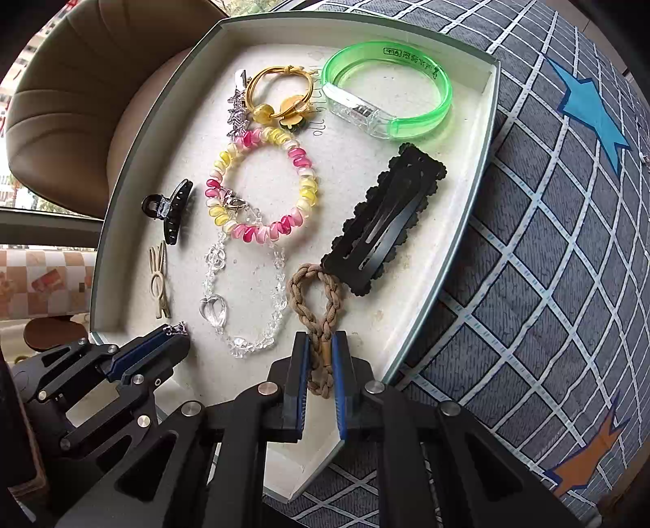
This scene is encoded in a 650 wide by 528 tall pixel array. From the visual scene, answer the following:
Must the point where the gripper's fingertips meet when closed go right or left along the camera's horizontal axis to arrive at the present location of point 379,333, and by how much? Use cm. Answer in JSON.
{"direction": "right", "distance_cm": 3.1}

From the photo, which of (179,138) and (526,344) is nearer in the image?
(526,344)

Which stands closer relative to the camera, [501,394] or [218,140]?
[501,394]

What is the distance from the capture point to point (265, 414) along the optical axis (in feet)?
0.228

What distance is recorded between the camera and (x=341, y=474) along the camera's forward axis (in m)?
0.135

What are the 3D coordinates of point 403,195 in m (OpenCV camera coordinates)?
(0.042, -0.040, 0.114)

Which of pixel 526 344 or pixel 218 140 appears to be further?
pixel 218 140

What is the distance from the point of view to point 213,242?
145mm

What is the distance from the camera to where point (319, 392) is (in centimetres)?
13.0

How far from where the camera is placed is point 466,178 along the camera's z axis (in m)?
0.107

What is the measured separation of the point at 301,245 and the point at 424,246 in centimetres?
6.4

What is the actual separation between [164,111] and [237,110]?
0.068 metres

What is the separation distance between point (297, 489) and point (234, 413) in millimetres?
97

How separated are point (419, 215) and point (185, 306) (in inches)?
6.12

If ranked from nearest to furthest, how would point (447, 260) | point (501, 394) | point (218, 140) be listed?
point (447, 260), point (501, 394), point (218, 140)

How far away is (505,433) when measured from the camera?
0.352ft

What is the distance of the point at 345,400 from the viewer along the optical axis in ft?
0.239

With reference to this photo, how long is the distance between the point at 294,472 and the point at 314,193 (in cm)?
17.9

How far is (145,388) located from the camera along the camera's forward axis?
0.327 ft

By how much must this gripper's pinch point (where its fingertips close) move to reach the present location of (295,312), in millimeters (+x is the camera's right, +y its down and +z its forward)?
(-13, -17, 5)

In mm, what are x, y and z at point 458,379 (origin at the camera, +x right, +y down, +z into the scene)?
(79, 58, 117)

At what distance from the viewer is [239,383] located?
146 millimetres

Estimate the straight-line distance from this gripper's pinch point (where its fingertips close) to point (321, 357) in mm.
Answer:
6

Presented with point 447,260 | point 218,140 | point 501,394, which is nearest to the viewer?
point 447,260

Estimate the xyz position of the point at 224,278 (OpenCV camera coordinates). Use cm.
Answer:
(-5.7, 0.1, 14.4)

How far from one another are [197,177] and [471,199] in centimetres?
16.3

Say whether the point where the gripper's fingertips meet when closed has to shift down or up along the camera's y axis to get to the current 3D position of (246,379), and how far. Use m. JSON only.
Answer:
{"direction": "down", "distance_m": 0.029}
